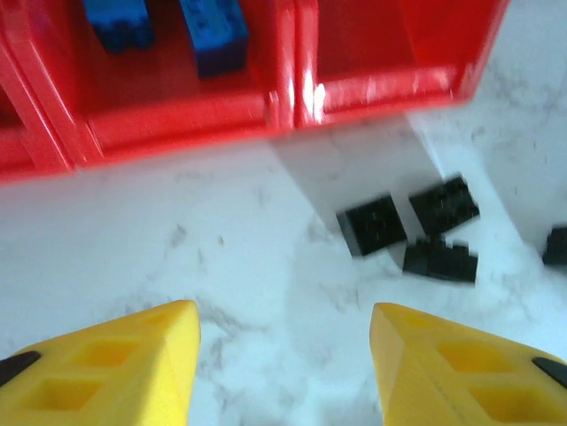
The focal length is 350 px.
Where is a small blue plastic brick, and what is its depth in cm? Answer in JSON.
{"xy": [215, 22], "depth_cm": 18.9}
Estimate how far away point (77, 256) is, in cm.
20.2
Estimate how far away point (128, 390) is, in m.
0.056
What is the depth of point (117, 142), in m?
0.179
